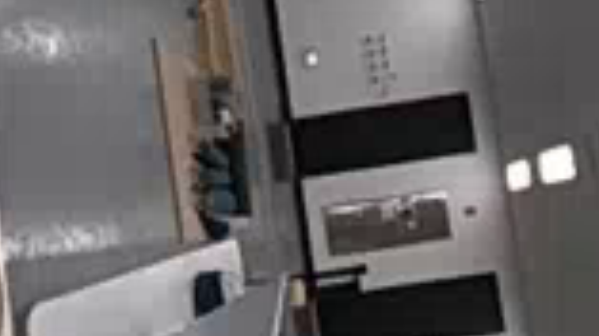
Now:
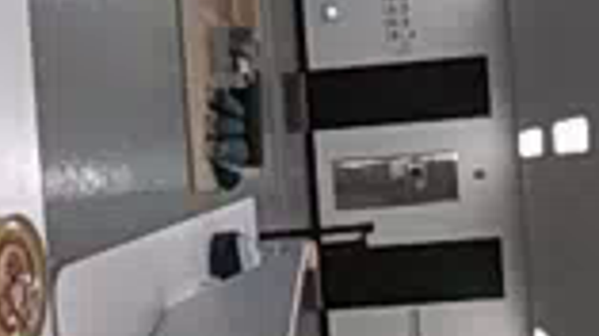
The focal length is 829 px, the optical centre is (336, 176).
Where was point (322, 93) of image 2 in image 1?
[307, 140]
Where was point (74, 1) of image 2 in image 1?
[49, 59]
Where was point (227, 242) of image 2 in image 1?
[211, 280]
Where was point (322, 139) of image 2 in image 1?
[310, 186]
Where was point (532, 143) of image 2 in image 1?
[519, 175]
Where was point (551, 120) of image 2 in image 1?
[536, 150]
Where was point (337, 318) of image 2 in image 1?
out of view
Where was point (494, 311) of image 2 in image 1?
out of view
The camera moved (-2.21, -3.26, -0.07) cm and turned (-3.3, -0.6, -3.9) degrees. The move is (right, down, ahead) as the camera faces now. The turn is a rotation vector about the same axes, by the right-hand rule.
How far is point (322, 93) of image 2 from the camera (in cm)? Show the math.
In image 1: (307, 140)
Lens distortion: small
Without the rotation = (307, 140) rotated by (3.3, 0.6, 3.9) degrees = (320, 90)
Disparity in y = 90 - 93 = -3 px, too small to triangulate
Depth by eye: about 1058.3 cm
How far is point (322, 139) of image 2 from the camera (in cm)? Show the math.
In image 1: (310, 186)
Lens distortion: small
Without the rotation = (310, 186) rotated by (3.3, 0.6, 3.9) degrees = (320, 137)
Disparity in x = 320 - 322 = -2 px, too small to triangulate
Depth by eye: about 1060.0 cm
